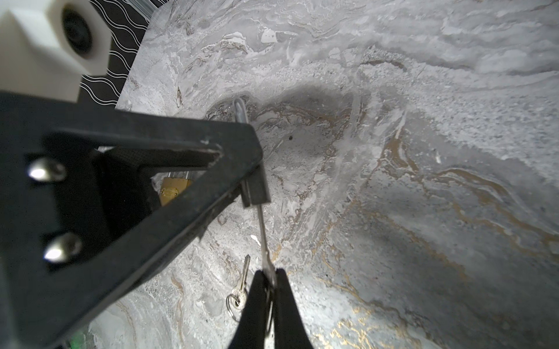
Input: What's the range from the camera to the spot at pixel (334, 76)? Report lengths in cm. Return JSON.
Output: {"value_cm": 19.8}
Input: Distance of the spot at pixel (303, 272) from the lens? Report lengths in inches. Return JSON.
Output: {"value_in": 6.4}
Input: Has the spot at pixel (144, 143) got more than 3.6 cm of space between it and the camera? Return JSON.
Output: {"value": true}
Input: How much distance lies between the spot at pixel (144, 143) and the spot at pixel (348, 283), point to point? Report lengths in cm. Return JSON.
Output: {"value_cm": 15.4}
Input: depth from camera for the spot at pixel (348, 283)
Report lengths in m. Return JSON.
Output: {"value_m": 0.143}
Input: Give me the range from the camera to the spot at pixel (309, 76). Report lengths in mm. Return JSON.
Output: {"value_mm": 214}
